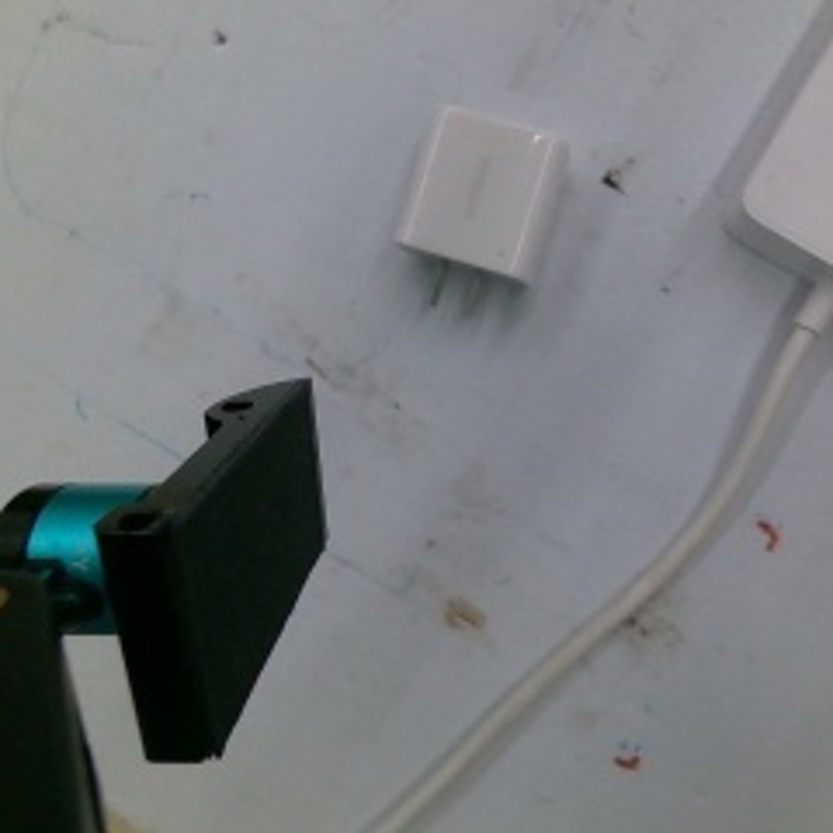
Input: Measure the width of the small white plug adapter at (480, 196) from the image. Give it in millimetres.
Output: About 49 millimetres
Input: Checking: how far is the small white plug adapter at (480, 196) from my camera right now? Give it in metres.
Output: About 0.250 metres
